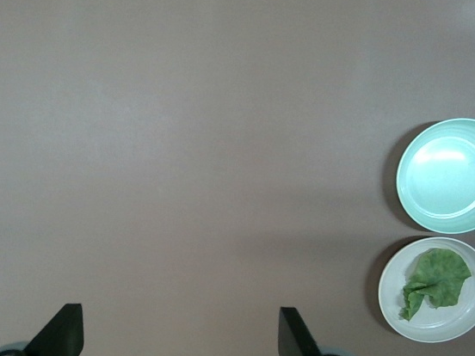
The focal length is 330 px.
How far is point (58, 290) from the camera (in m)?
0.640
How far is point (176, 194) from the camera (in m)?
0.612
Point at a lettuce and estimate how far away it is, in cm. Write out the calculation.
Position in the image: (436, 279)
Edge pixels: (410, 275), (458, 300)
Size in pixels = sqrt((458 - 410)^2 + (300 - 275)^2) = 54 px
True size: about 9.6 cm
Depth = focal length * true size / size in pixels = 330 * 9.6 / 54 = 58.7 cm
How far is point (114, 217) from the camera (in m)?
0.620
